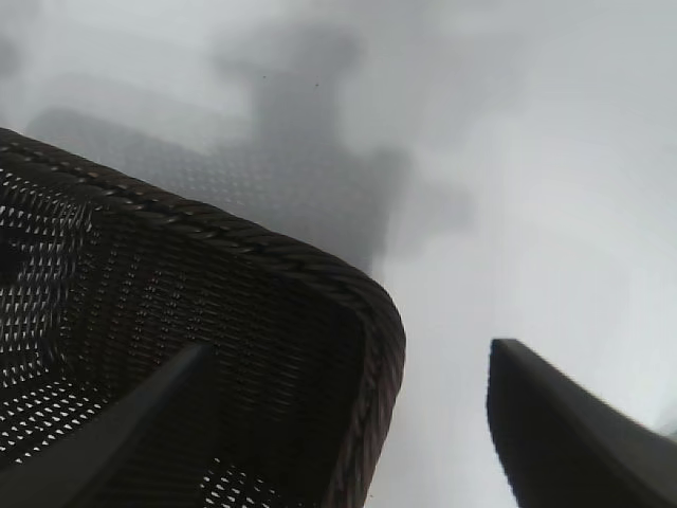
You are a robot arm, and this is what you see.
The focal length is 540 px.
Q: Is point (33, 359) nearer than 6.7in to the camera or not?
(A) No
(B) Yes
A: (A)
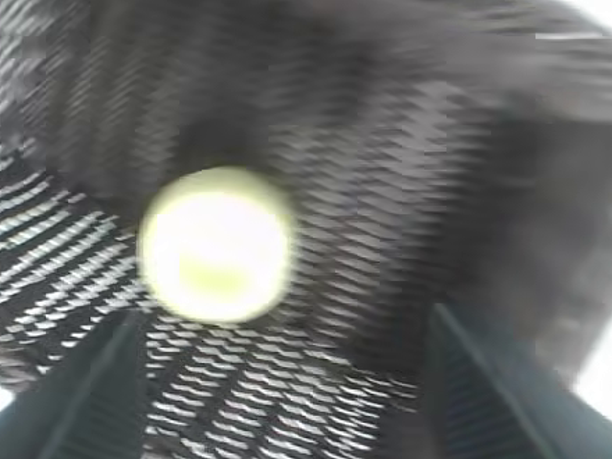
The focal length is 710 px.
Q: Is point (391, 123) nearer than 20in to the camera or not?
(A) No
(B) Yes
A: (B)
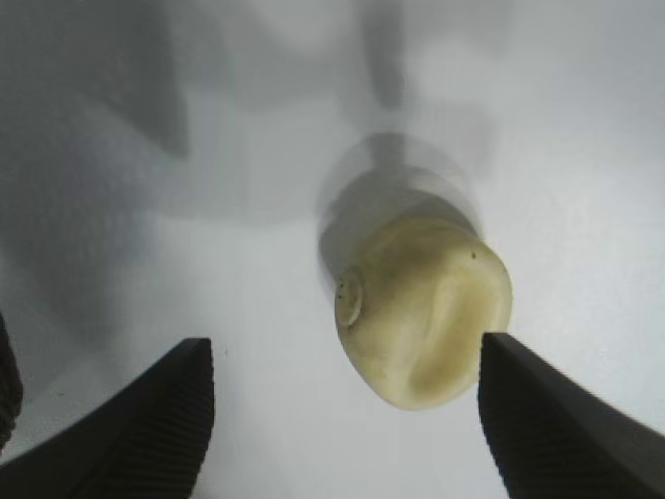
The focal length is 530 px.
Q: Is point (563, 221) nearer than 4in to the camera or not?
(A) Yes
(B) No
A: (B)
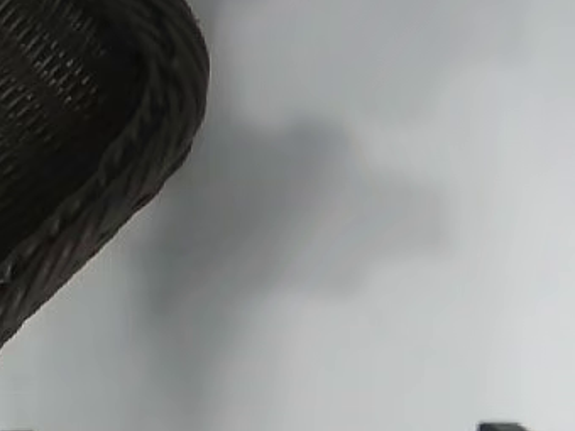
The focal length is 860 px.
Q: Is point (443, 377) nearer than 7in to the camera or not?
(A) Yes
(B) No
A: (B)
